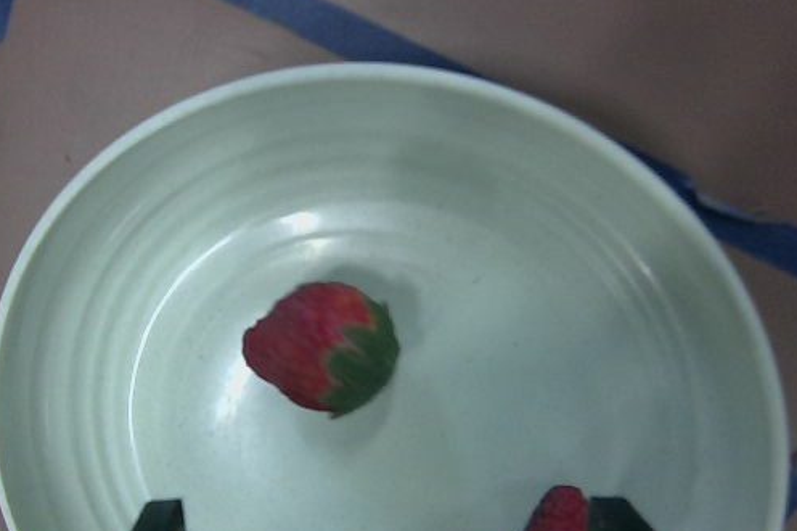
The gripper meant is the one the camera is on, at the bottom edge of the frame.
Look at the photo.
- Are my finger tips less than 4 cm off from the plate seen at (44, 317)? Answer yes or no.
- No
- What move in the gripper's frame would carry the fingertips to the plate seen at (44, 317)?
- Left: 8.7 cm, up: 3.7 cm, forward: 4.3 cm
